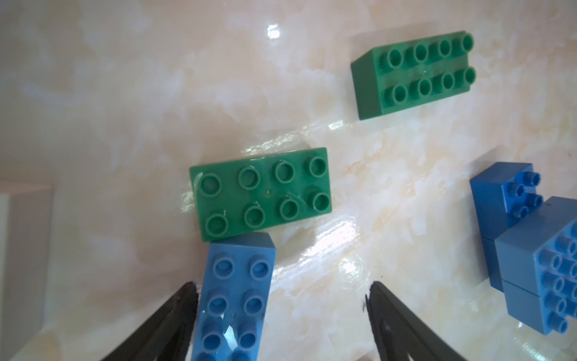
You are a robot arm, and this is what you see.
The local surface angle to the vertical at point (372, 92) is 5 degrees.
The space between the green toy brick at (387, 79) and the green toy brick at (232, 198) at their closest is 3.6 centimeters.
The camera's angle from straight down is 18 degrees.
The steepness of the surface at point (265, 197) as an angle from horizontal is 1 degree.
